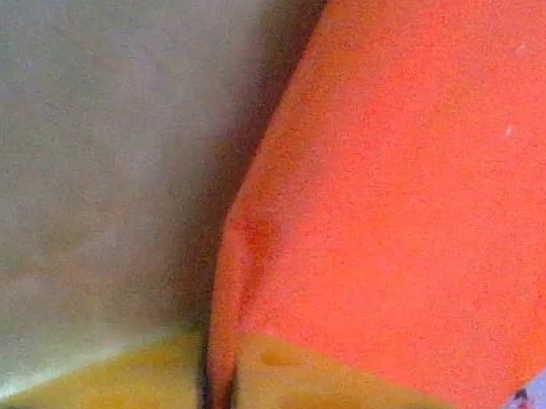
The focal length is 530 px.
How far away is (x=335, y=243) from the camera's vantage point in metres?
0.106

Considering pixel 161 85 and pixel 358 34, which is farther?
pixel 358 34

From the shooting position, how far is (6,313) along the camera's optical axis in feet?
0.201

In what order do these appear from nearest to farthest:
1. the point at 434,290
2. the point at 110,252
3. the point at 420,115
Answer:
the point at 110,252
the point at 420,115
the point at 434,290

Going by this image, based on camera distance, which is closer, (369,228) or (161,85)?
(161,85)

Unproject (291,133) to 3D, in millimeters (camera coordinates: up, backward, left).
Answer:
(11, -85, -3)

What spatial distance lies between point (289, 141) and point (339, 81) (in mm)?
13

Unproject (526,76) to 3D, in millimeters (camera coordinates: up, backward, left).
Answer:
(27, -116, -53)

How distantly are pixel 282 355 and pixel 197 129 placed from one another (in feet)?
0.119

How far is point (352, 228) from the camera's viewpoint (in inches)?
4.23

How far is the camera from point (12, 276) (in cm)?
5.9

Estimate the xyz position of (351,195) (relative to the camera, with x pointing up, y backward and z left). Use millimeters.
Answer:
(2, -103, -15)

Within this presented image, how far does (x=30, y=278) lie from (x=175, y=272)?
0.026m

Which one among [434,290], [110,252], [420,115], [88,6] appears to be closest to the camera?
[88,6]

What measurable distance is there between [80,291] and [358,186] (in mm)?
55

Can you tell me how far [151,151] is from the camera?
2.61 inches

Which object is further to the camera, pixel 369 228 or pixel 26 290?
pixel 369 228

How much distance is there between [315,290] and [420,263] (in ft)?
0.105

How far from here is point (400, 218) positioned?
0.116 m

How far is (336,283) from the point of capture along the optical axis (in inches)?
4.44

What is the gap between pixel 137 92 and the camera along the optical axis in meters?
0.060

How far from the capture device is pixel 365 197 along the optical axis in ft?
0.346
